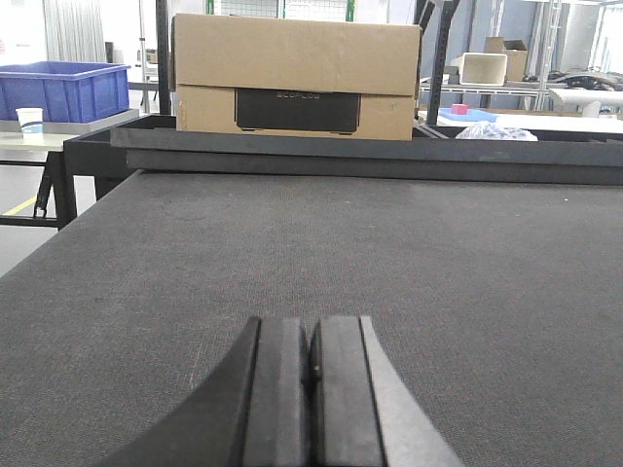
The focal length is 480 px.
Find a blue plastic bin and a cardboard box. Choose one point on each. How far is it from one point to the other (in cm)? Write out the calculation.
Blue plastic bin: pixel (76, 92), depth ≈ 138.8 cm
Cardboard box: pixel (258, 75), depth ≈ 88.6 cm
Offset in the image plane ≈ 56.9 cm
Depth offset = 138.8 − 88.6 = 50.2 cm
Straight-line distance = √(offset in the image plane² + depth offset²) = √(56.9² + 50.2²) = 75.9 cm
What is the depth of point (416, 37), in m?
0.902
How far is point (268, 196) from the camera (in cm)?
78.7
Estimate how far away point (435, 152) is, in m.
0.914
